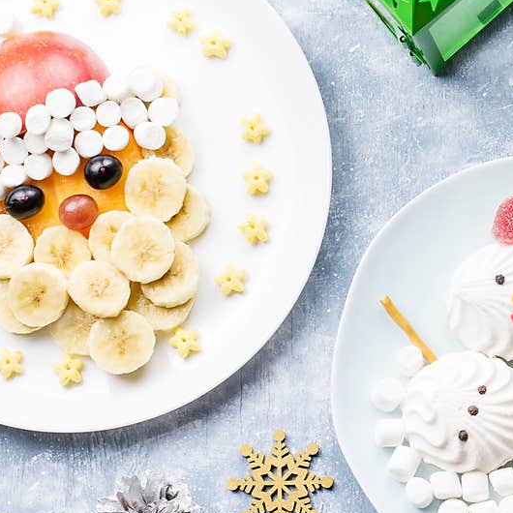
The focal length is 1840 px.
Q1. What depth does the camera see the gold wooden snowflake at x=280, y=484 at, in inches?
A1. I'd estimate 37.5 inches.

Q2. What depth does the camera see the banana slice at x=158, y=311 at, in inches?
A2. I'd estimate 37.4 inches.

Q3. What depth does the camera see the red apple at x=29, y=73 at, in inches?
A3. I'd estimate 37.0 inches.

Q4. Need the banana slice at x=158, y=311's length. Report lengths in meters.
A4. It's 0.031 meters long.

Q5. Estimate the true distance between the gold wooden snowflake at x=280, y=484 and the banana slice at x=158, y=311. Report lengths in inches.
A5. 4.3 inches

